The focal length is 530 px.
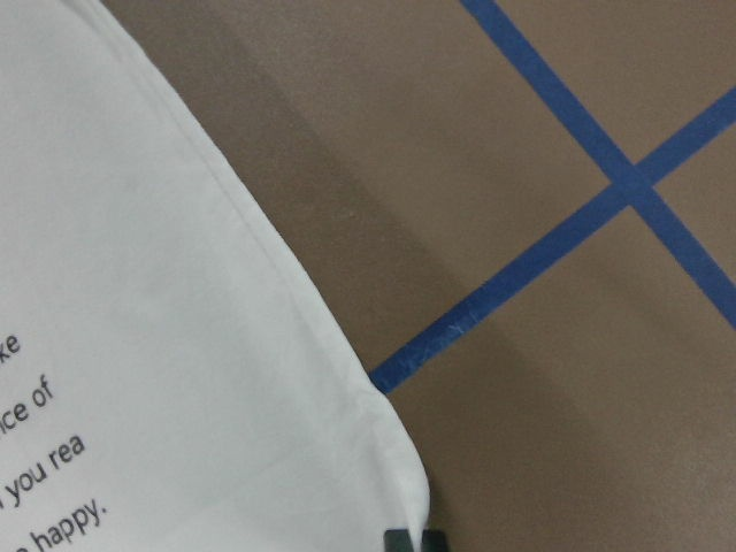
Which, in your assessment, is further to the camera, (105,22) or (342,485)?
(105,22)

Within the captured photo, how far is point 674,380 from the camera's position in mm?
187

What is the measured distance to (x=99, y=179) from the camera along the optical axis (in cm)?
20.1

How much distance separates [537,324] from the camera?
0.192 metres

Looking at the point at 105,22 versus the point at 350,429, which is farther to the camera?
the point at 105,22

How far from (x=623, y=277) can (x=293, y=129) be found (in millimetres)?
134

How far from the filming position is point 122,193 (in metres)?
0.200

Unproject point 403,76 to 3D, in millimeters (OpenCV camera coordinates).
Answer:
(13, -75, 202)

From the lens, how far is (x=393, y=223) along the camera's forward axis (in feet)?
0.651

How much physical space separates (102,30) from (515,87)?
0.526 ft

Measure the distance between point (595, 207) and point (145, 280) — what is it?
0.548ft

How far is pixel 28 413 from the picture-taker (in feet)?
0.647

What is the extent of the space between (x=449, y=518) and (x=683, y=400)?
0.092 m

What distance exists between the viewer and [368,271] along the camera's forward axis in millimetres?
198

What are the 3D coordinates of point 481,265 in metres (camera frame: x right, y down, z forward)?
(0.041, -0.003, 0.195)

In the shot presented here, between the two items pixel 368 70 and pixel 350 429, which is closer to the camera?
pixel 350 429

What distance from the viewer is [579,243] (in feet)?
0.632

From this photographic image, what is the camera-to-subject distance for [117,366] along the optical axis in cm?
19.6

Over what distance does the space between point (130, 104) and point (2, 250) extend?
0.074m

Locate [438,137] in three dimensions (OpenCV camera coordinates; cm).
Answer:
(2.6, -5.1, 19.9)

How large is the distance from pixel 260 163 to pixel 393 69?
6.2cm
